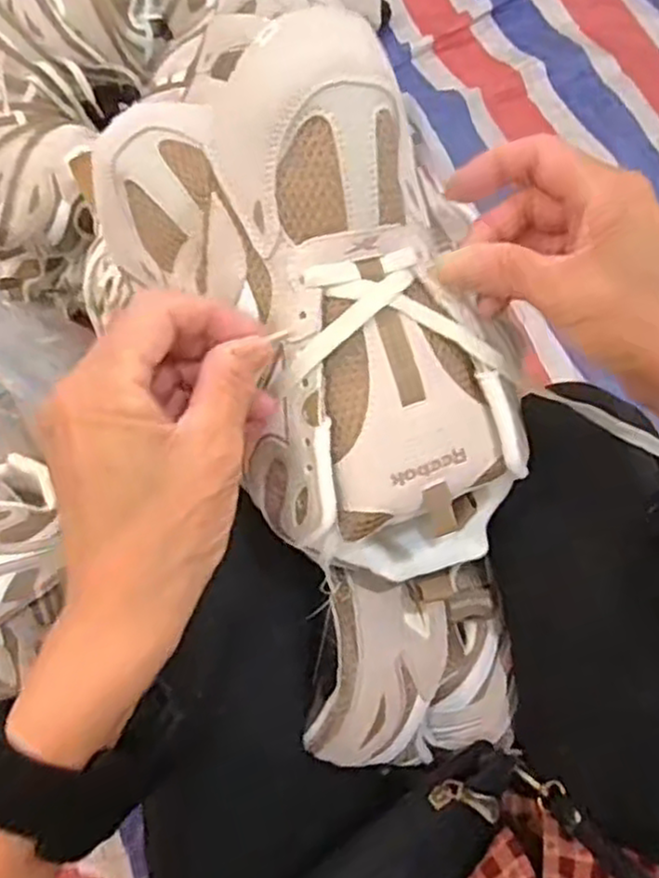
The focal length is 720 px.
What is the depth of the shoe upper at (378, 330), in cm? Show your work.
Edges: (332, 8), (403, 581)
True size ≈ 24.5 cm
Apparent size = √((403 − 332)² + (581 − 8)²) = 577 px
Distance = focal length × true size / apparent size = 720 × 24.5 / 577 = 30.6 cm
